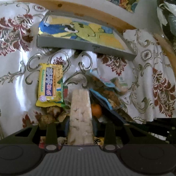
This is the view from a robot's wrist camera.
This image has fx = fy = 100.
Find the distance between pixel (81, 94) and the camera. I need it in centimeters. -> roughly 18.8 cm
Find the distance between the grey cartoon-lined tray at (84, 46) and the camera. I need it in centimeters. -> roughly 27.8 cm
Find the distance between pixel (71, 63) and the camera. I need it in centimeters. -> roughly 25.8 cm
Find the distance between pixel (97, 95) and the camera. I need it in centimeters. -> roughly 21.0 cm
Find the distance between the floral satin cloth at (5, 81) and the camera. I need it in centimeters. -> roughly 15.6 cm
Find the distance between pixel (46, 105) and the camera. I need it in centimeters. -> roughly 17.6 cm
